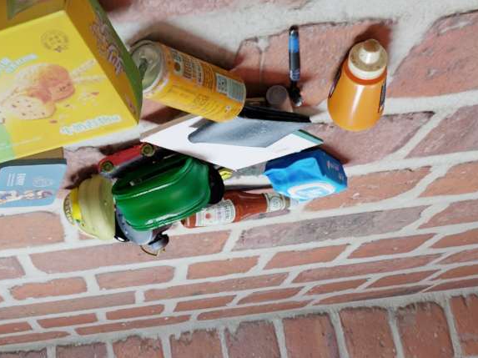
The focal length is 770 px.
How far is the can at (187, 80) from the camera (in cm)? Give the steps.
Edge pixels: (130, 54), (245, 94)
Actual size: about 13.1 cm
Size in pixels = sqrt((245 - 130)^2 + (94 - 54)^2) = 122 px
Distance = focal length * actual size / size in pixels = 770 * 13.1 / 122 = 82.7 cm
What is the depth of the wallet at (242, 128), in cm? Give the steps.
Edge pixels: (188, 139), (310, 120)
Actual size: about 15.0 cm
Size in pixels = sqrt((310 - 188)^2 + (139 - 120)^2) = 123 px
Distance = focal length * actual size / size in pixels = 770 * 15.0 / 123 = 93.9 cm
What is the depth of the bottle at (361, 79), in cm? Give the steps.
Edge pixels: (378, 41), (343, 129)
Actual size: about 10.9 cm
Size in pixels = sqrt((378 - 343)^2 + (129 - 41)^2) = 95 px
Distance = focal length * actual size / size in pixels = 770 * 10.9 / 95 = 88.3 cm
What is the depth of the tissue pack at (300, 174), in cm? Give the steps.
Edge pixels: (271, 186), (343, 166)
Actual size: about 11.7 cm
Size in pixels = sqrt((343 - 271)^2 + (186 - 166)^2) = 75 px
Distance = focal length * actual size / size in pixels = 770 * 11.7 / 75 = 120.1 cm
